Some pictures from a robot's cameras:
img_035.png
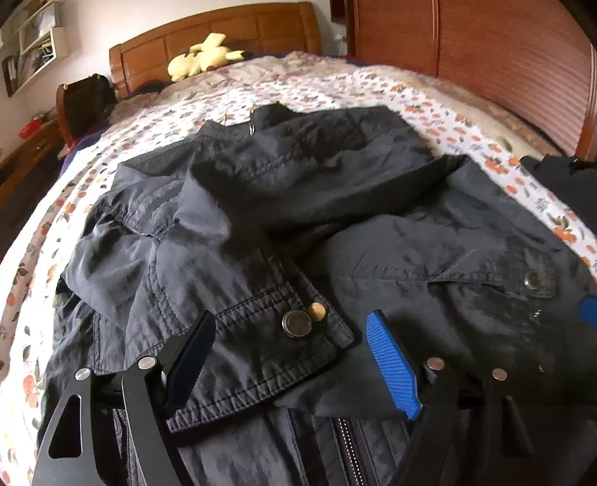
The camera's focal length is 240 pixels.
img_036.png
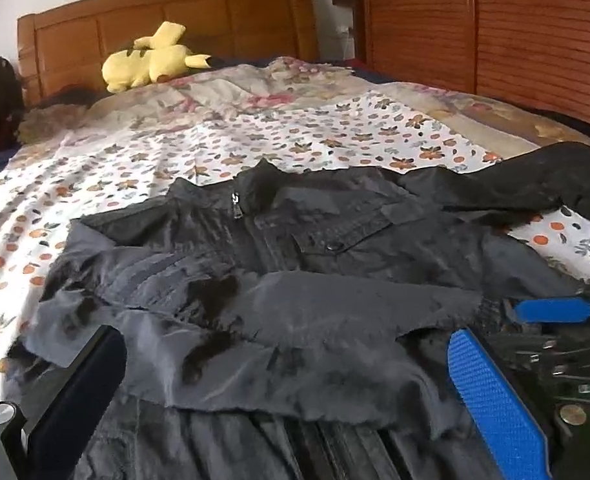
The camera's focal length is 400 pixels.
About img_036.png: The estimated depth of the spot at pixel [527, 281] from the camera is 32.0 cm.
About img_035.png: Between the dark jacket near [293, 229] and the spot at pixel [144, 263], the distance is 13.5 cm.
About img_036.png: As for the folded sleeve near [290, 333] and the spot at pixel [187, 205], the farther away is the spot at pixel [187, 205].
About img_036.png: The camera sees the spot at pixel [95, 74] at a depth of 155.1 cm.
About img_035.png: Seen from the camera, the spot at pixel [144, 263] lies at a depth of 18.5 cm.
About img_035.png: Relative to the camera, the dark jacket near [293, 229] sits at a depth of 18.0 cm.
